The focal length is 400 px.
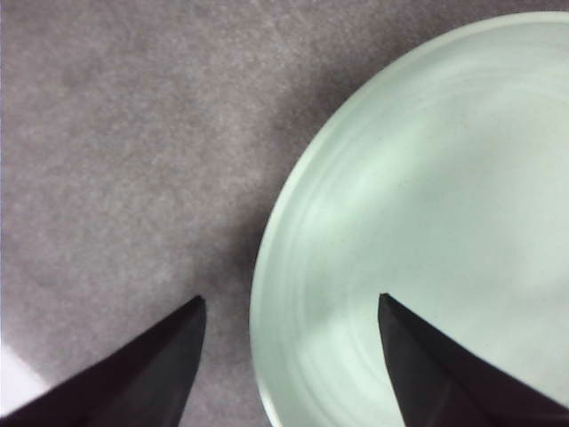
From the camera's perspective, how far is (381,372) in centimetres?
16.7

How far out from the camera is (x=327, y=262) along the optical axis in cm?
15.3

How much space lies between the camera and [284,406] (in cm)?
13.8

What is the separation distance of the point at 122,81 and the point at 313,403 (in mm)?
133

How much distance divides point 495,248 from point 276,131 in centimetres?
10.1

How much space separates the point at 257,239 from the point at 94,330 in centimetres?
6.8

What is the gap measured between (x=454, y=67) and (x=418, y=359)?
96mm

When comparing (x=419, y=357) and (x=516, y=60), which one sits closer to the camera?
(x=419, y=357)

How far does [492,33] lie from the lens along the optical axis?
12.6 cm

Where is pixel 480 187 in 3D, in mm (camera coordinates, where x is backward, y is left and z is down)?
(-159, -74, -10)

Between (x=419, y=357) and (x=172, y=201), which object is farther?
(x=172, y=201)

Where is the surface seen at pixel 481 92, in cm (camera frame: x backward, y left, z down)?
(-14.6, -6.8, -4.3)

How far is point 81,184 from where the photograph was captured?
0.139m

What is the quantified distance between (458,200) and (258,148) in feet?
0.265

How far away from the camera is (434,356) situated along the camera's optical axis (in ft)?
0.288

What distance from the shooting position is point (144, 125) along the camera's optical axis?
0.139 meters

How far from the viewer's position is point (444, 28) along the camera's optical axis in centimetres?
14.8

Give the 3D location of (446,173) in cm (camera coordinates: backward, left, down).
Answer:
(-15.5, -5.9, -1.5)

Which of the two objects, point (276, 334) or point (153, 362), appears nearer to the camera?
point (153, 362)

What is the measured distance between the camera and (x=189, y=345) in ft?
0.349

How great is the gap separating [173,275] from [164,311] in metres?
0.015
